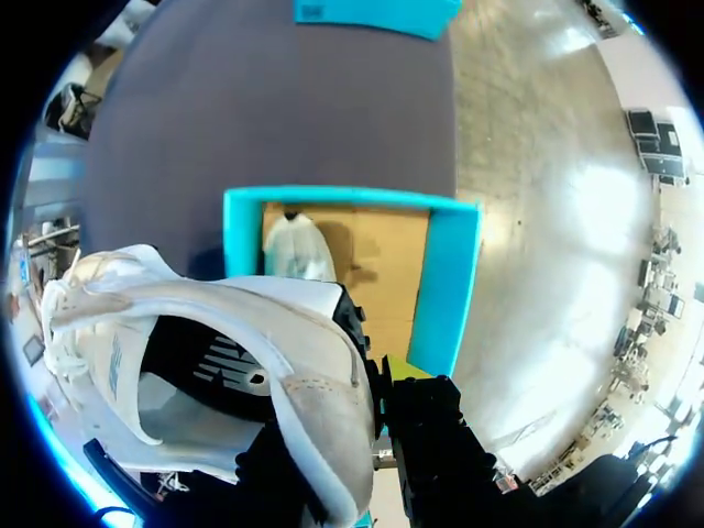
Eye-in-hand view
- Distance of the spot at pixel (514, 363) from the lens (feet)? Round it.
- 6ft.
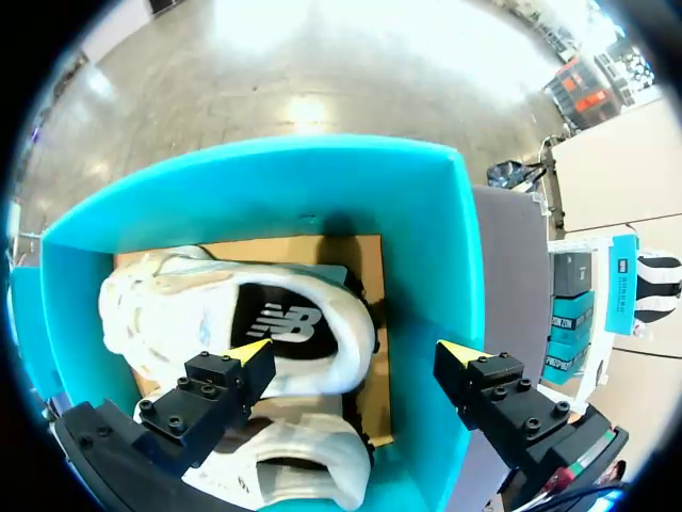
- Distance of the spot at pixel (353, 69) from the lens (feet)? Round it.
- 4ft.
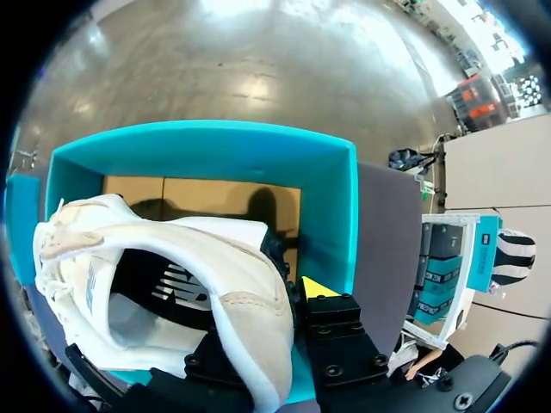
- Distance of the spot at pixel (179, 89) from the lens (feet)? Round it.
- 3ft.
